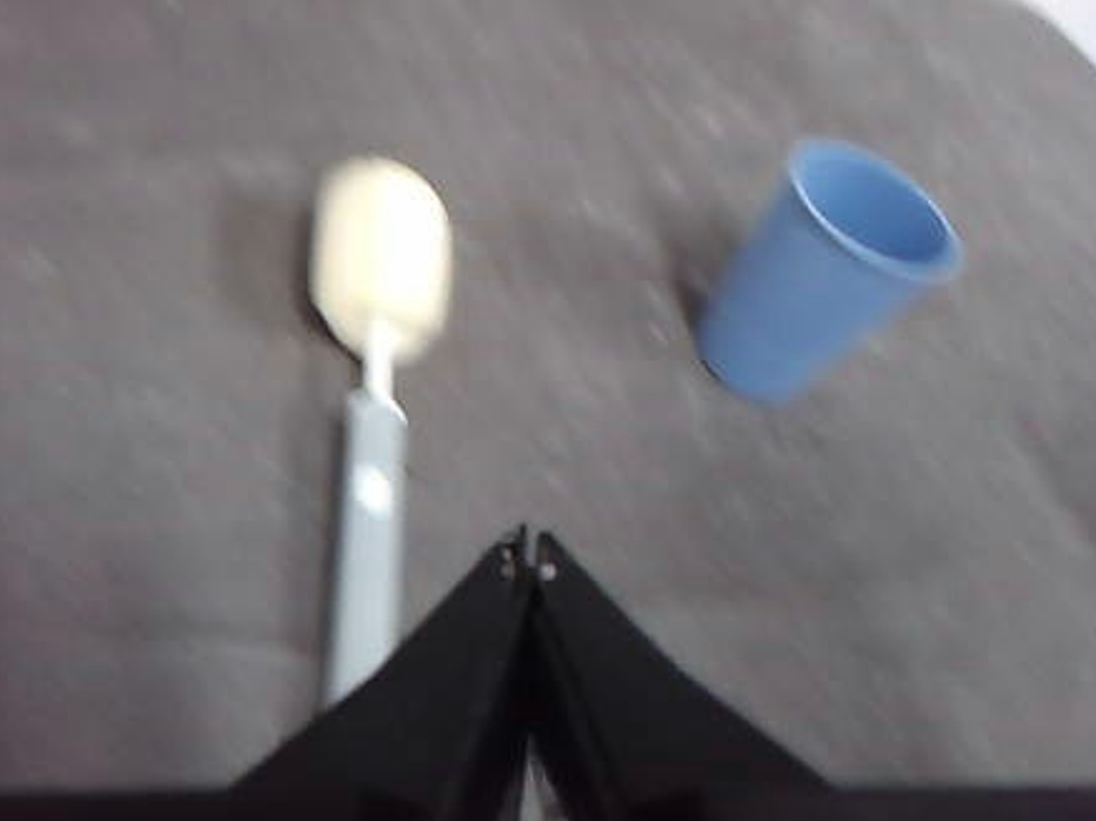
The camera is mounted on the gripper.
| the cup end-to-end length | 125 millimetres |
| depth of the cup | 471 millimetres |
| the cup width estimate | 70 millimetres |
| the cup near x=827, y=266–the brush near x=376, y=396 distance | 193 millimetres |
| the brush camera distance | 427 millimetres |
